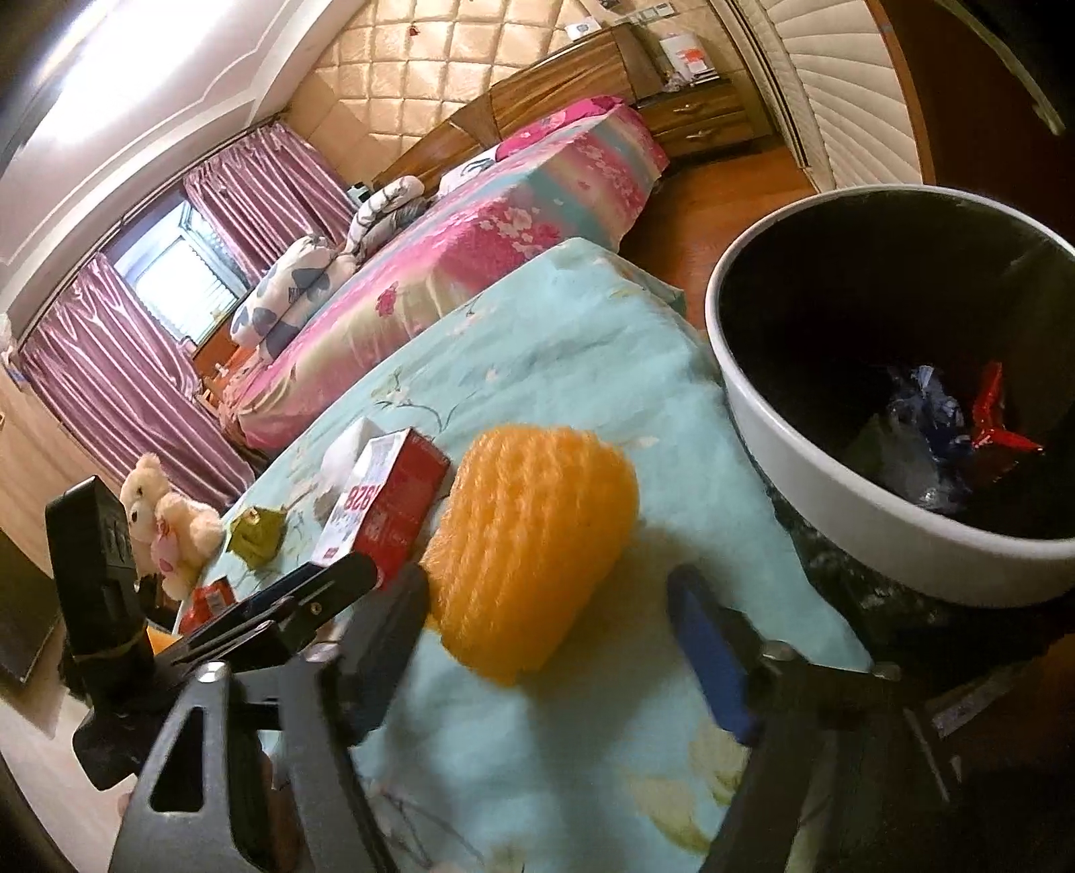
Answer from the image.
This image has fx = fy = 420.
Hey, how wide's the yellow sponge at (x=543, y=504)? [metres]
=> It measures about 0.052 m.
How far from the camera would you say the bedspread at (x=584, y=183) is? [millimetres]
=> About 991 mm.
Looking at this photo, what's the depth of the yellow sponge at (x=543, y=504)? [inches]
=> The yellow sponge at (x=543, y=504) sits about 4.4 in away.
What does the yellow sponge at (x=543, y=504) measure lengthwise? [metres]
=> I'd say 0.075 m.
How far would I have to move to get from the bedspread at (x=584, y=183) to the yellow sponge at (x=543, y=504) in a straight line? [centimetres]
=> Approximately 119.5 cm.
